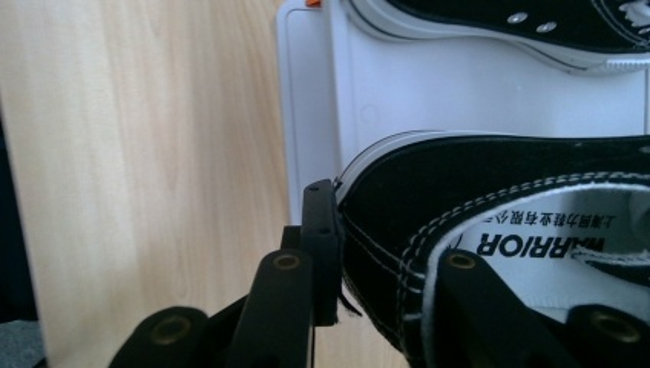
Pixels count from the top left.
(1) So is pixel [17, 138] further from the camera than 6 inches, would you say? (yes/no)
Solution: yes
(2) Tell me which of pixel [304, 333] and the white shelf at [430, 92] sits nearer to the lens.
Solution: pixel [304, 333]
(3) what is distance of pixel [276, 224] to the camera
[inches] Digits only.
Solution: 13.5
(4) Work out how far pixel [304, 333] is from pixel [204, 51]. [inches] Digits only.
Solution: 12.7
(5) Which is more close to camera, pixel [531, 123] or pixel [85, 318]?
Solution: pixel [531, 123]
